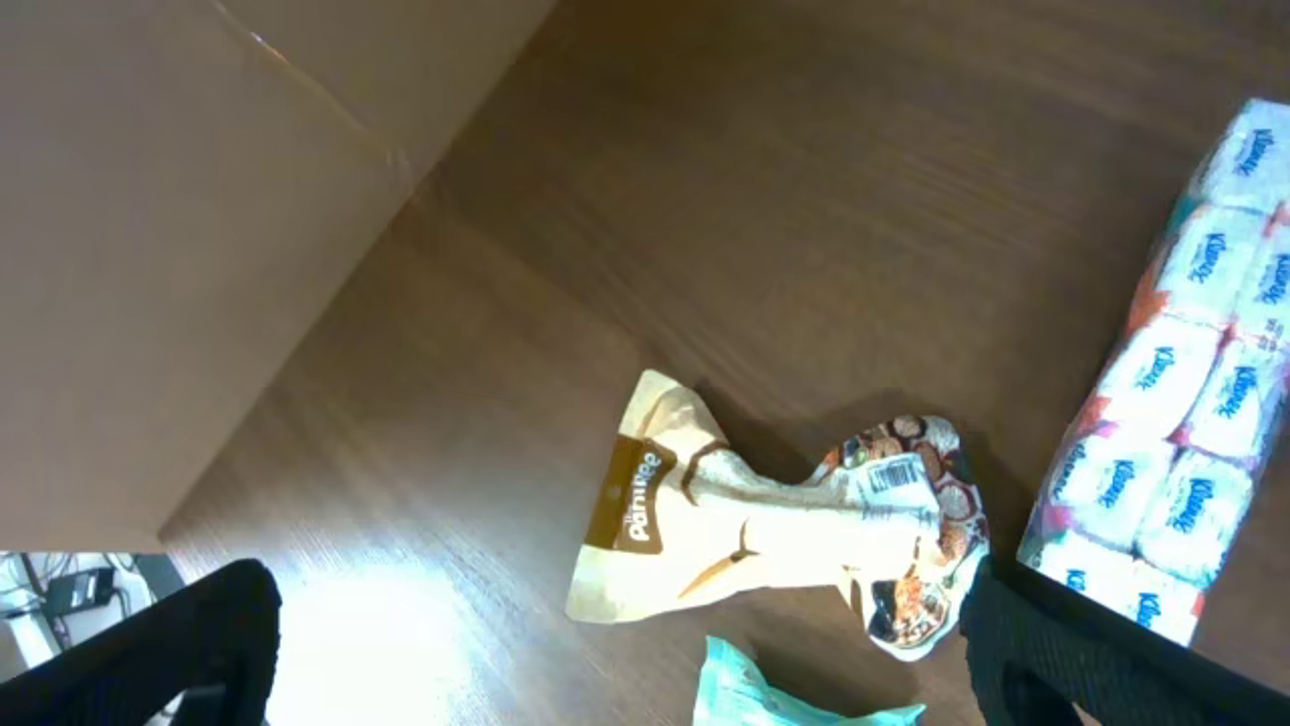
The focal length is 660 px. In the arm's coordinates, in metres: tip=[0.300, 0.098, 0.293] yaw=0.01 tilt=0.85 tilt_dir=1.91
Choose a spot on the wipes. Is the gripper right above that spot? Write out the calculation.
Wipes: pixel (777, 694)
Going straight down, the gripper lands at: (828, 592)
Gap right in the image ≈ -0.028 m
Gap up in the image ≈ -0.051 m
Image right, in the arm's axes = (cos(yaw), sin(yaw)) = (cos(0.01), sin(0.01)) = (1.000, 0.010)
Image up, in the arm's axes = (-sin(yaw), cos(yaw)) = (-0.010, 1.000)
Move = gap right · image right + gap up · image up = -0.028 · (1.000, 0.010) + (-0.051) · (-0.010, 1.000) = (-0.027, -0.051) m
Target = tip + move = (0.300, 0.098) + (-0.027, -0.051) = (0.273, 0.047) m
Distance to move = √((-0.027)² + (-0.051)²) = 0.058 m
Lined up (within 0.02 m)? 0.058 ≥ 0.02, so no
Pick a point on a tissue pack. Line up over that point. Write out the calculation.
Tissue pack: pixel (1182, 422)
Going straight down, the gripper lands at: (828, 592)
Gap right in the image ≈ 0.158 m
Gap up in the image ≈ 0.069 m
Image right, in the arm's axes = (cos(yaw), sin(yaw)) = (cos(0.01), sin(0.01)) = (1.000, 0.010)
Image up, in the arm's axes = (-sin(yaw), cos(yaw)) = (-0.010, 1.000)
Move = gap right · image right + gap up · image up = 0.158 · (1.000, 0.010) + 0.069 · (-0.010, 1.000) = (0.157, 0.071) m
Target = tip + move = (0.300, 0.098) + (0.157, 0.071) = (0.457, 0.169) m
Distance to move = √(0.157² + 0.071²) = 0.172 m
Already lined up (within 0.02 m)? 0.172 ≥ 0.02, so no
